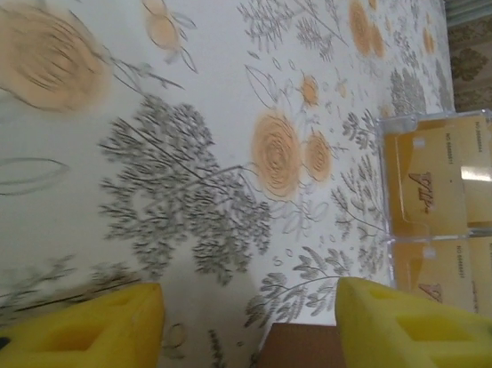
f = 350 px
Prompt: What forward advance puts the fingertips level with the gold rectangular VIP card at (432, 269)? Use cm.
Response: 14.1 centimetres in the pointing direction.

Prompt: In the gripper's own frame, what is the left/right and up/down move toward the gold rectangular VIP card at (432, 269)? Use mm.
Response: It's 147 millimetres right and 117 millimetres down.

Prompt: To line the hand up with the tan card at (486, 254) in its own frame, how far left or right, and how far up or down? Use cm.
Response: The gripper should go 19.1 centimetres right and 10.7 centimetres down.

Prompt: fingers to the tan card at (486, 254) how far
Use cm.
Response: I estimate 26.4 centimetres.

